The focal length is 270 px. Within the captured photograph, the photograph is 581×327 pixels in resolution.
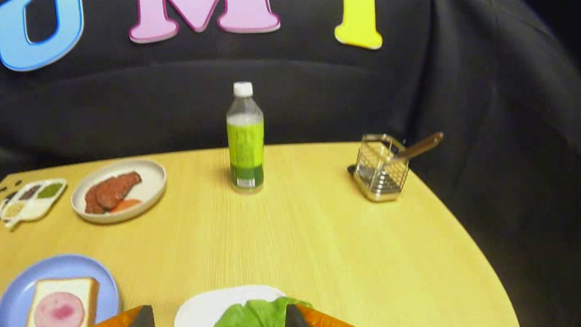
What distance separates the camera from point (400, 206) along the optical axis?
1.579 ft

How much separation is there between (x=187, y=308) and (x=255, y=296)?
8.2 cm

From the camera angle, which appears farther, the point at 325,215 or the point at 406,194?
the point at 406,194

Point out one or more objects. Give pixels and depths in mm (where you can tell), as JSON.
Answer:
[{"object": "wire basket", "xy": [380, 168]}, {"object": "bowl", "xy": [119, 190], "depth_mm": 431}, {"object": "desk", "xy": [348, 258], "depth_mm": 353}, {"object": "white tray", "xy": [203, 316], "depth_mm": 244}, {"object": "bottle", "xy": [245, 136], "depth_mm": 420}, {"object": "blue plate", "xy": [14, 304], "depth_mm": 163}]

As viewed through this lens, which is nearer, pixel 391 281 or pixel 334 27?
pixel 391 281

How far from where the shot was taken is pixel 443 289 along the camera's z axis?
0.301m

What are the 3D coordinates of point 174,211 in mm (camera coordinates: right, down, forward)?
(-197, 92, 423)

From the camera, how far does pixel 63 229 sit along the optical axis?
344 millimetres

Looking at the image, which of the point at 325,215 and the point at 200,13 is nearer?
the point at 325,215

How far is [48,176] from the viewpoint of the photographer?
0.515m

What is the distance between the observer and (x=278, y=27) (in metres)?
0.575

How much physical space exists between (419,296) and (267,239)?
0.795 feet

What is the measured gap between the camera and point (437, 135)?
1.248ft

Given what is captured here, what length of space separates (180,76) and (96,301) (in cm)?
56.2

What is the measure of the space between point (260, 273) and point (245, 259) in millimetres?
34

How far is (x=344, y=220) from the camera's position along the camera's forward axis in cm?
43.1

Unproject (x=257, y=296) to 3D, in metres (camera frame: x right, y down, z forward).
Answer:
(-0.032, 0.176, 0.277)

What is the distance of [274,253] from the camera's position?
13.90 inches
